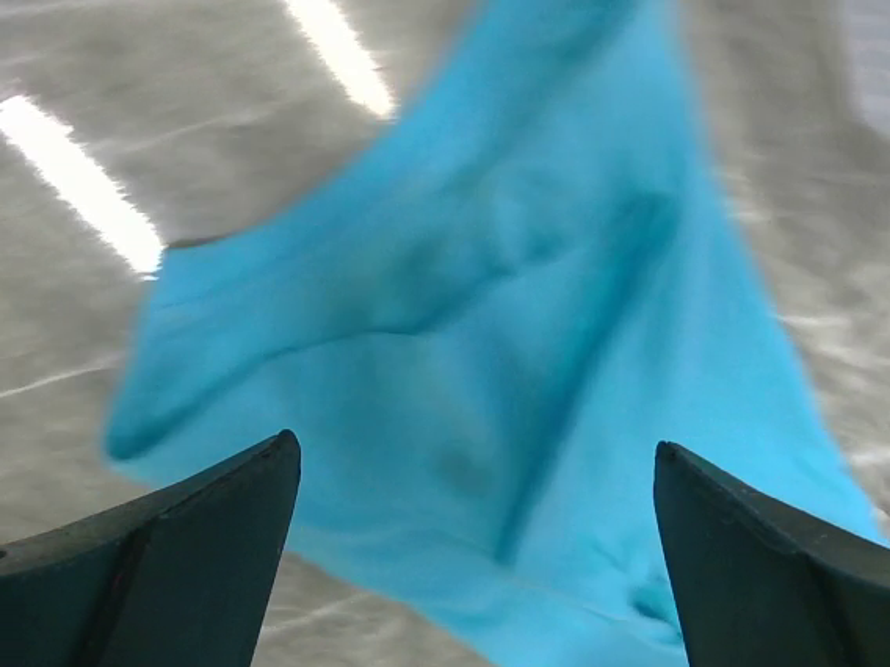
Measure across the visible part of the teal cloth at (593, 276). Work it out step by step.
Real span ≈ 24.3 cm
Edge pixels: (408, 603), (694, 99)
Span in pixels = √((694 - 408)² + (603 - 99)²) = 579 px
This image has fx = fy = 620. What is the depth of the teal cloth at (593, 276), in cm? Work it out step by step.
Distance = focal length × real span / span in pixels = 620 × 24.3 / 579 = 26.0 cm
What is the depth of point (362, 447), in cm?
24.2
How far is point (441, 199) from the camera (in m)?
0.215
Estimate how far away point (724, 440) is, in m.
0.303
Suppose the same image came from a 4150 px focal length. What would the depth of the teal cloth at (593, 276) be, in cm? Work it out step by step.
Distance = focal length × real span / span in pixels = 4150 × 24.3 / 579 = 174.2 cm
